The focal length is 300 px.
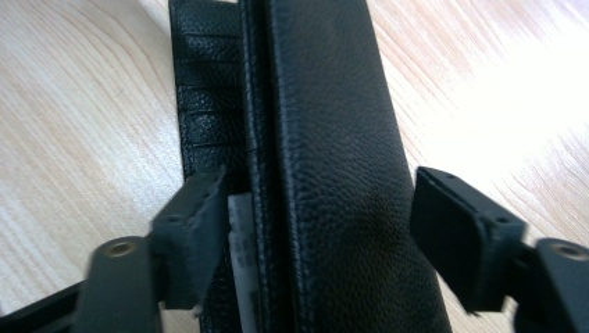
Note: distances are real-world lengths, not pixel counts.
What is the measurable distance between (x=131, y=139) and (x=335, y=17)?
89mm

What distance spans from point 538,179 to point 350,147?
0.178m

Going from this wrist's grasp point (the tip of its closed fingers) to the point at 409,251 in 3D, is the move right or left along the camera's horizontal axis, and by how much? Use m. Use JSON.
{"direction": "right", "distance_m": 0.026}

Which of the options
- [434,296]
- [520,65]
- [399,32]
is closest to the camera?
[434,296]

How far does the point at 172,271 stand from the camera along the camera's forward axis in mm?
61

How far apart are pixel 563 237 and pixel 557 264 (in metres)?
0.181

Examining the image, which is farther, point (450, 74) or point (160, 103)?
point (450, 74)

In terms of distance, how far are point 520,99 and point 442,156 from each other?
0.099m

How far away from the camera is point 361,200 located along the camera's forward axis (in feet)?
0.290

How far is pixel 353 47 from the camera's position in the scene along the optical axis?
113mm

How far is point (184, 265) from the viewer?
6.1cm

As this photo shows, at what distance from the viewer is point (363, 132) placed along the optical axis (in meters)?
0.097

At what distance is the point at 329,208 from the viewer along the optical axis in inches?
3.22

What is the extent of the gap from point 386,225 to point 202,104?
0.074 meters

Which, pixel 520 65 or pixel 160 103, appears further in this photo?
pixel 520 65

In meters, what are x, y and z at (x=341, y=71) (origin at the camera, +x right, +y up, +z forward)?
(0.016, 0.032, 0.101)

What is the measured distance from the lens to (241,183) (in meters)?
0.103

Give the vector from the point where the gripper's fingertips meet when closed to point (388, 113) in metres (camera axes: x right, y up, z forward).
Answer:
(0.027, 0.027, 0.001)

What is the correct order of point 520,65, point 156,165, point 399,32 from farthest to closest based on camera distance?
point 520,65
point 399,32
point 156,165

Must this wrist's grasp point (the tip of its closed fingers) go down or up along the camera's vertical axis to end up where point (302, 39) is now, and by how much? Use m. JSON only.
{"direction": "up", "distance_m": 0.046}

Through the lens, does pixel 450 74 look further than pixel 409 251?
Yes

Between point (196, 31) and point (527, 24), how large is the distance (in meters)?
0.273

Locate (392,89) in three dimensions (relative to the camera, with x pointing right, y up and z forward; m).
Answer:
(0.056, 0.043, 0.171)

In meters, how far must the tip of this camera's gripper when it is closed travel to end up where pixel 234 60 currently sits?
0.058

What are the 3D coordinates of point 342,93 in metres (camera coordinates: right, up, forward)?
(0.016, 0.023, 0.097)

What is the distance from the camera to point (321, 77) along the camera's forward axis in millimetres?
94

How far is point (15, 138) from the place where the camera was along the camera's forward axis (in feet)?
0.330
